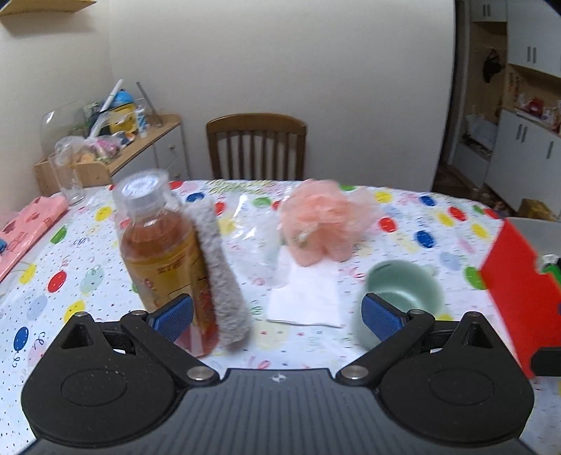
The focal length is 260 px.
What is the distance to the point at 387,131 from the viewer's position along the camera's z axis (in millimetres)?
1054

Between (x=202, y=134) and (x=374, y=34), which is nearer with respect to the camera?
(x=374, y=34)

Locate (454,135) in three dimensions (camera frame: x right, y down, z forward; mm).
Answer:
(1931, -1071, 2249)

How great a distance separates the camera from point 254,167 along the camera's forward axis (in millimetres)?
1149

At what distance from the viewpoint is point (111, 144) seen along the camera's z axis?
0.655 metres

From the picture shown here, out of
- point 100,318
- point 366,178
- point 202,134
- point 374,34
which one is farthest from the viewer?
point 366,178

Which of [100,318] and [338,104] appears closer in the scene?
[100,318]

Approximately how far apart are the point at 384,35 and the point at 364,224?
97.2 centimetres

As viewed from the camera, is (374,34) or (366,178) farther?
(366,178)

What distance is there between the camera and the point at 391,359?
6.0 centimetres

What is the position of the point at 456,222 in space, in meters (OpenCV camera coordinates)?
(0.345, -0.021, 0.423)

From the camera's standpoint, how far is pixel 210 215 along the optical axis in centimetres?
19.9

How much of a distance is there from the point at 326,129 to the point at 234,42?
21.73 inches

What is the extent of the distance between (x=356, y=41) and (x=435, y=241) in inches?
35.88

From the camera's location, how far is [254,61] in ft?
2.944

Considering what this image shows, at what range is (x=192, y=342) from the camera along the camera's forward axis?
22.0 cm

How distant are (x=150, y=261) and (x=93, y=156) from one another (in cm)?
66.2

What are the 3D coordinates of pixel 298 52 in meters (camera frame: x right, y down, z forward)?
(0.084, -0.727, 0.869)

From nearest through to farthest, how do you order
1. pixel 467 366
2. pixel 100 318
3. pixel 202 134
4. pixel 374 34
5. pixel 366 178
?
1. pixel 467 366
2. pixel 100 318
3. pixel 374 34
4. pixel 202 134
5. pixel 366 178

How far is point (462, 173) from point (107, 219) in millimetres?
3006

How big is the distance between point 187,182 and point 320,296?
401 mm

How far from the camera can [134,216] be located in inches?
6.10

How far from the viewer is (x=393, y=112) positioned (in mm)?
996
